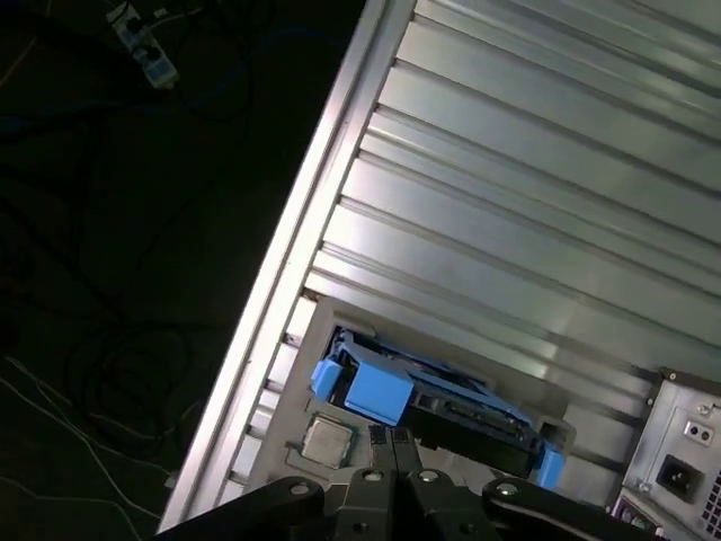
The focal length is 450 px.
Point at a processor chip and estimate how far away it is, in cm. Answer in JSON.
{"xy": [327, 441], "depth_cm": 33.7}
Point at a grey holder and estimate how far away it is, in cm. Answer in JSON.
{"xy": [294, 398], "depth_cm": 34.8}
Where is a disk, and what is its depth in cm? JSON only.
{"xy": [462, 408], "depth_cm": 20.7}
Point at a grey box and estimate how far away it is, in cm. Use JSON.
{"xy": [681, 451], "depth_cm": 33.0}
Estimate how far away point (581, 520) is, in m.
0.093
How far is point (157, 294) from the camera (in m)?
1.168
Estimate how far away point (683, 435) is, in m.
0.333
